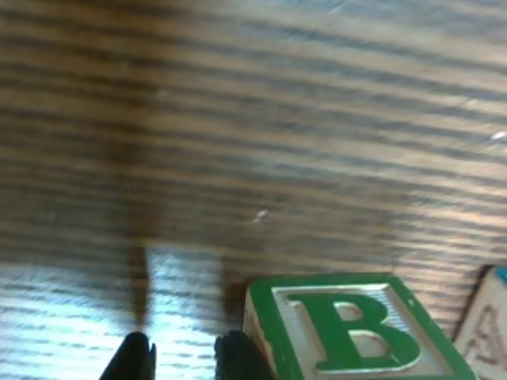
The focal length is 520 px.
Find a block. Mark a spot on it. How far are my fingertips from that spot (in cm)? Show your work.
Where the fingertips would meet: at (172, 360), depth: about 9.5 cm
Block: at (371, 369), depth: about 8.3 cm
Forward = object depth - fingertip depth = 8.3 - 9.5 = -1.2 cm
Right of the fingertips: about 3.2 cm
Down from the fingertips: about -0.3 cm
Distance = sqrt(forward^2 + right^2 + down^2) = sqrt((-1.2)^2 + 3.2^2 + (-0.3)^2) = 3.4 cm
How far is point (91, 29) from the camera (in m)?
0.08
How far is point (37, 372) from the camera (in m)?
0.10
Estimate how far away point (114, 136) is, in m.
0.09
